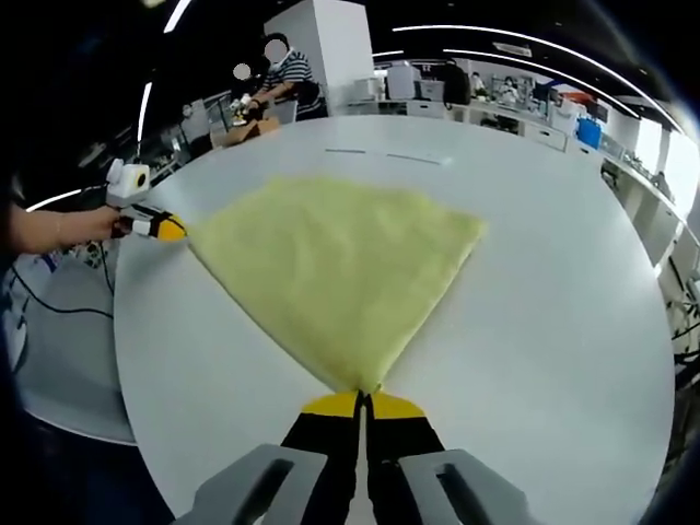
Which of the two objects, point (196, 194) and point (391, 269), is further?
point (196, 194)

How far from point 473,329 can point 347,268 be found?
10.7cm

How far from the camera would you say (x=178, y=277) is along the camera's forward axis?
0.759ft

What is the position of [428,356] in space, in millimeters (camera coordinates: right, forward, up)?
(43, 137, -46)

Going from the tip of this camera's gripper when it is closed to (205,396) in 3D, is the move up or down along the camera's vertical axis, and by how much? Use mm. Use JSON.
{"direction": "down", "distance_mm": 30}

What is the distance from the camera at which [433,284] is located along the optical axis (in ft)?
0.55

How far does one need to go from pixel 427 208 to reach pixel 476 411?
20.8 centimetres

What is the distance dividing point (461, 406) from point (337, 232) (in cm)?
18.2

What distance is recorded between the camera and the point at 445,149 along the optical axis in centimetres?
40.9

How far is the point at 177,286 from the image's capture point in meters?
0.22

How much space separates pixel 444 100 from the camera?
5.053ft

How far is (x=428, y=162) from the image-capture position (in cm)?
35.6

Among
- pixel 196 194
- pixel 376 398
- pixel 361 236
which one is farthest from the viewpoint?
pixel 196 194

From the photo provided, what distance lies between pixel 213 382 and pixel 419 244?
8.00 inches

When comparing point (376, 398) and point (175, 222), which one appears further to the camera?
point (175, 222)

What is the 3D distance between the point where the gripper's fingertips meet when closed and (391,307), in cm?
4.9

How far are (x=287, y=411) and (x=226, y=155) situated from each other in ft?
3.47

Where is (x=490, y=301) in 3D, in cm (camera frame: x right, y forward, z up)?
(10.1, 15.8, -1.4)

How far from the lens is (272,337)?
0.16 m

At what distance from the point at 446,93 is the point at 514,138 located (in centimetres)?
161.2

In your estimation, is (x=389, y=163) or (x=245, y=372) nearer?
(x=245, y=372)

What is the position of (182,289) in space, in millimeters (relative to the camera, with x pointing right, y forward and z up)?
(-209, 215, -7)

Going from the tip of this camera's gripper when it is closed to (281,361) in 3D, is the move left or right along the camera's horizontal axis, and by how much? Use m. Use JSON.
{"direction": "left", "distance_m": 0.065}

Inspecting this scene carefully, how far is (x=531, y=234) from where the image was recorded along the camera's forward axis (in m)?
0.20

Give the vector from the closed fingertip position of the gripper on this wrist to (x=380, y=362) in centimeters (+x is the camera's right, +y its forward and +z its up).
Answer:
(0.1, 0.4, 0.8)

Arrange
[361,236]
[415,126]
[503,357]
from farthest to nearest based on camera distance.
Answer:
[415,126]
[361,236]
[503,357]

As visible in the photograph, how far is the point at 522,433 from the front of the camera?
0.296 feet
